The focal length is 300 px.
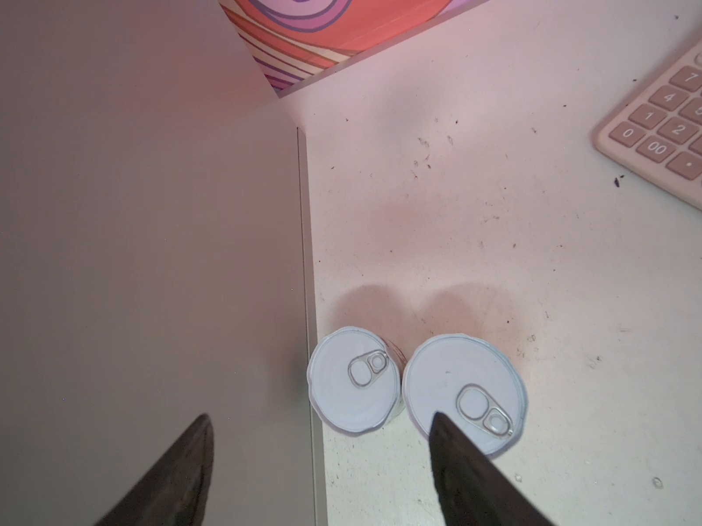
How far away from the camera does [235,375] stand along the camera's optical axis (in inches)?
7.17

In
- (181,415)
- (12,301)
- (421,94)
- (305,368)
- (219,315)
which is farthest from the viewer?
(421,94)

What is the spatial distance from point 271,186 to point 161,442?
21.4 centimetres

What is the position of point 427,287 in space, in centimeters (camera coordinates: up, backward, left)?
(-2.2, -29.5, -7.0)

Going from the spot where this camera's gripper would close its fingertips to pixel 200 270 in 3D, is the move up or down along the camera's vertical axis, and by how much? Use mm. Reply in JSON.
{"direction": "up", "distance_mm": 46}

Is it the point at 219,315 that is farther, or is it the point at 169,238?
the point at 219,315

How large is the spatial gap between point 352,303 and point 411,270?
6.7 centimetres

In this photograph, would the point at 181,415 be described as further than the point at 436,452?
Yes

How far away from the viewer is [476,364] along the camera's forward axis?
0.211 meters

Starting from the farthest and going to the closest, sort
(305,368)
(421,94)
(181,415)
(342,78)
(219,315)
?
(342,78) > (421,94) > (305,368) > (219,315) > (181,415)

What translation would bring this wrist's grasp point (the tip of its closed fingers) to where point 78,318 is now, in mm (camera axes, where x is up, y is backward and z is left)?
(31, -7, 91)

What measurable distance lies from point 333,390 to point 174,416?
0.124m

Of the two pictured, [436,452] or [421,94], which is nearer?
[436,452]

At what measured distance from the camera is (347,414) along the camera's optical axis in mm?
224

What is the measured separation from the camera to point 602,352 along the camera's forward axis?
0.244 metres

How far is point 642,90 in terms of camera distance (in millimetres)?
290

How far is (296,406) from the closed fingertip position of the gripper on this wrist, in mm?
175

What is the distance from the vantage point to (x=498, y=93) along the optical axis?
331 millimetres

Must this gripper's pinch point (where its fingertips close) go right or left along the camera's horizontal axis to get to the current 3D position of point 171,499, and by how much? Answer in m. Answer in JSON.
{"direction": "left", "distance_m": 0.028}

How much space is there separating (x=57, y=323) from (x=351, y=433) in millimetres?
190

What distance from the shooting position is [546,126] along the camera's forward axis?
1.002 feet

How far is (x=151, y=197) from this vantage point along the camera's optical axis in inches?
5.60

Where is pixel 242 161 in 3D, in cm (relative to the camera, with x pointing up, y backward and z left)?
(7.9, -23.7, 9.1)

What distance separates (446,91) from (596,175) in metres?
0.168

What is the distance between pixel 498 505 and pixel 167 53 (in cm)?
25.0

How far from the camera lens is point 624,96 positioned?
0.960ft

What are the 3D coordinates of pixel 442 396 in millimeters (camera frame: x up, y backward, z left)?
(-86, -211, -61)
